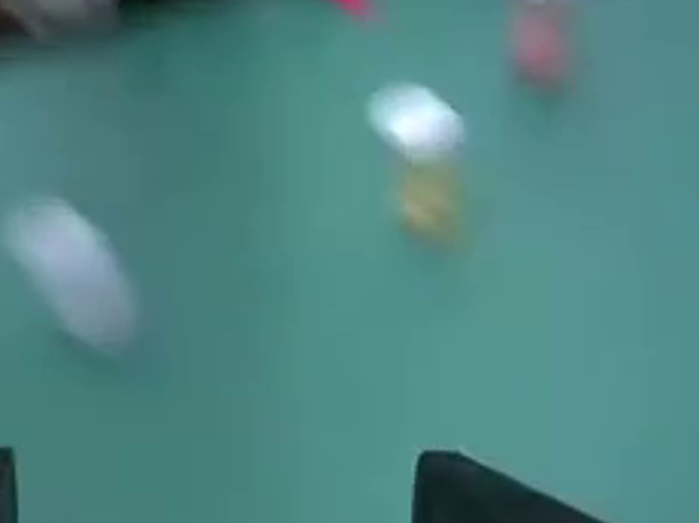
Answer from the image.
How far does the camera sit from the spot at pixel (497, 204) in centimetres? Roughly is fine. Approximately 45cm.
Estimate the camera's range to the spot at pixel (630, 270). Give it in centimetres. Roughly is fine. 42cm from the camera.
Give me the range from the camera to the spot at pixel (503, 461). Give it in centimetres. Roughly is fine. That's 38cm.
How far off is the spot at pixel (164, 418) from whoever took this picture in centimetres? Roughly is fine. Depth: 41cm.
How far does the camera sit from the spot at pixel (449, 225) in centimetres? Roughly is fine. Its depth is about 44cm.
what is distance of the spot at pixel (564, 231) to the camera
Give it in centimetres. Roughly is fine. It's about 44cm away.
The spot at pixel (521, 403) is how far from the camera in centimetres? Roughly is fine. I'd say 39cm.
